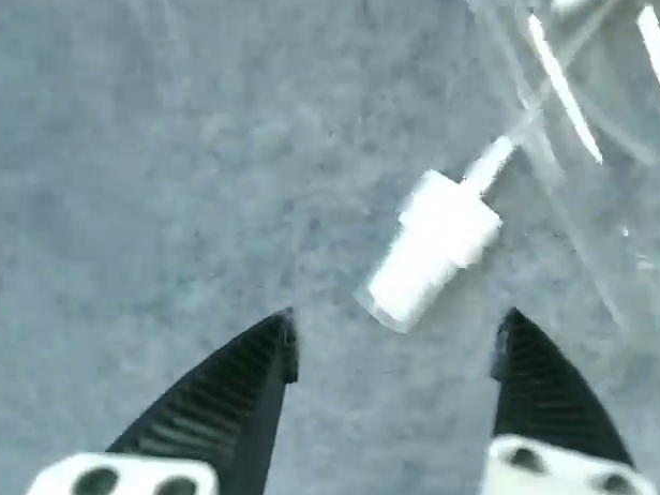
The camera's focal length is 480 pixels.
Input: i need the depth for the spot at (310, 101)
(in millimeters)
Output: 136 millimeters
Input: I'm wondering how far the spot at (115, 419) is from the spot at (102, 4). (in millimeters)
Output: 142 millimeters
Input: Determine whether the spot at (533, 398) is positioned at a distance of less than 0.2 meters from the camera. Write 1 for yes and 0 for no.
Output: 1
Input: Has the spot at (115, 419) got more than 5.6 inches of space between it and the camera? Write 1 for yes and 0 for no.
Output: 1
